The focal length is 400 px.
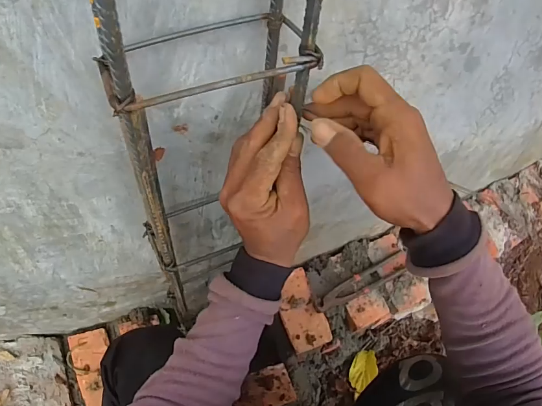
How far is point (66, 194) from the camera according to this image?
1.244 feet

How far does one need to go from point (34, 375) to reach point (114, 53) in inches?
26.15

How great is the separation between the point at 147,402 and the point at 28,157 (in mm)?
257

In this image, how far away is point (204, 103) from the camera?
14.02 inches

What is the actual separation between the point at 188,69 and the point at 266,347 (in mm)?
617

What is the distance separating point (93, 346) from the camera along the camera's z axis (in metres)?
0.645

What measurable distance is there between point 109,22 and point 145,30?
0.100 m

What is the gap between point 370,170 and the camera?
255 mm

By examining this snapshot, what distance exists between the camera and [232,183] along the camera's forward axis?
12.94 inches

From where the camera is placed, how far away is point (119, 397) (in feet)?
1.483

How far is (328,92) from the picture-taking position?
29.0 centimetres

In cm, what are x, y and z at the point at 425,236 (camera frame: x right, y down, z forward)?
(11.3, 2.5, 27.5)

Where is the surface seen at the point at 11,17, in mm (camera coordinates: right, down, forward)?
(-175, -127, 209)

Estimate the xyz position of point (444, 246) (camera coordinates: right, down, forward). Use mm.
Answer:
(127, 33, 271)

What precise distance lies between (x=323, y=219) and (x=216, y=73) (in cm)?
41.8

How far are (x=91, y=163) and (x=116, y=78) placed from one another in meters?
0.178

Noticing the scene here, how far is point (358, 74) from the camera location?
0.271 m

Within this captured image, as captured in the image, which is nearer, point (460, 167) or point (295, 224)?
point (295, 224)

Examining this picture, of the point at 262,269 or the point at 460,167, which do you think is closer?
the point at 262,269

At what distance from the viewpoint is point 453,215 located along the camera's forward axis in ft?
0.890
